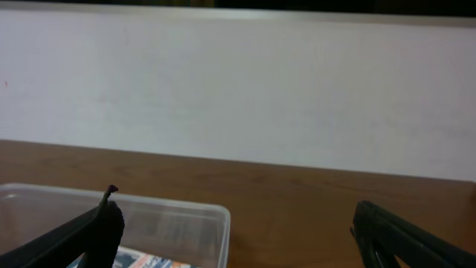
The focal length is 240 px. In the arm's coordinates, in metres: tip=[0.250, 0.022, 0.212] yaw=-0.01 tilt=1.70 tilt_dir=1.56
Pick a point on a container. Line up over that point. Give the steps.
Container: pixel (177, 230)
Where the gripper would land: below the picture
Gap right in the picture ≈ -0.074 m
Gap up in the picture ≈ 0.181 m
Picture right, in the arm's axes = (cos(yaw), sin(yaw)) = (cos(-0.01), sin(-0.01)) = (1.000, -0.010)
Picture up, in the arm's axes = (-sin(yaw), cos(yaw)) = (0.010, 1.000)
Move = gap right × picture right + gap up × picture up = -0.074 × (1.000, -0.010) + 0.181 × (0.010, 1.000) = (-0.072, 0.182) m
New position = tip + move = (0.250, 0.022) + (-0.072, 0.182) = (0.178, 0.204) m
Length of the move = √((-0.072)² + 0.182²) = 0.196 m
Lined up before moving (within 0.02 m)? 0.196 ≥ 0.02, so no
